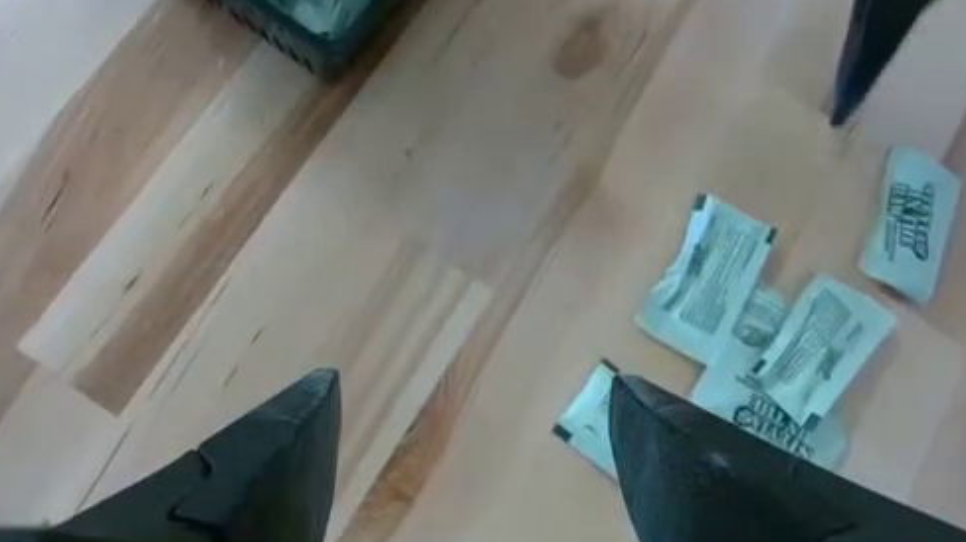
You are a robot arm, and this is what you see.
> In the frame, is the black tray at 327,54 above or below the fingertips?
Above
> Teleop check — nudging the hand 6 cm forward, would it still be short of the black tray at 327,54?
Yes
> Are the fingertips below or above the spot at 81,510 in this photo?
Above
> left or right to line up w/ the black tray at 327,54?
Left
